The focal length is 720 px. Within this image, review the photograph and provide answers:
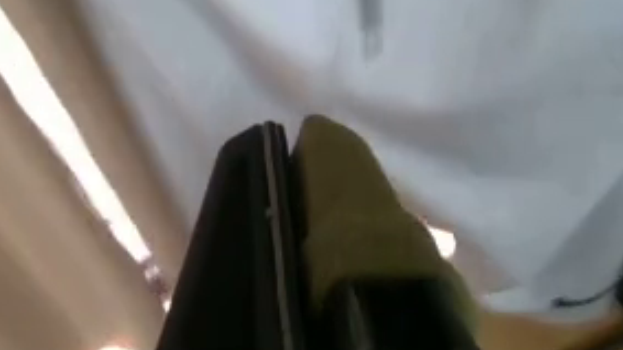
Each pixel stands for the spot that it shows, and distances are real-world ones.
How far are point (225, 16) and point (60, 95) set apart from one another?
9.71 inches

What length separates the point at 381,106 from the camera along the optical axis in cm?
49.6

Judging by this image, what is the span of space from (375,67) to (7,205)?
0.498 meters

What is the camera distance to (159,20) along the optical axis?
0.560 meters

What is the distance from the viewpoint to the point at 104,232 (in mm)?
829

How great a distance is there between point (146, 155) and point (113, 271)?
0.639 feet

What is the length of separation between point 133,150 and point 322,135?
25.88 inches

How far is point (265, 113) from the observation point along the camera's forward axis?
60.3 cm

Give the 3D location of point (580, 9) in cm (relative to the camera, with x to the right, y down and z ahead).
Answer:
(13.3, -8.3, 38.2)

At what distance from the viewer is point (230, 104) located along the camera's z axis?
61.4 centimetres

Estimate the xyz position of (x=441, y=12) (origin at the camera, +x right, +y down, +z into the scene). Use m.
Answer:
(0.074, -0.097, 0.442)

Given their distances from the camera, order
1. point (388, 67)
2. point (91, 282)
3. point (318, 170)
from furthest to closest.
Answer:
point (91, 282) > point (388, 67) > point (318, 170)

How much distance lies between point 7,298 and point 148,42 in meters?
0.487

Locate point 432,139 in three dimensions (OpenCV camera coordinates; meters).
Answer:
(0.078, -0.024, 0.499)

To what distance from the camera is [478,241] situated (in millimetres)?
562

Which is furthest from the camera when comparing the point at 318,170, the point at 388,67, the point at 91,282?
the point at 91,282

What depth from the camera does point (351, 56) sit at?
488mm

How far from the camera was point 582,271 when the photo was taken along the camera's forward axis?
657 millimetres

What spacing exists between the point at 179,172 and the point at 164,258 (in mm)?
186

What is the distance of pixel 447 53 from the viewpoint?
449 mm

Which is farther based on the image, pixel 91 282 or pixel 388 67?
pixel 91 282
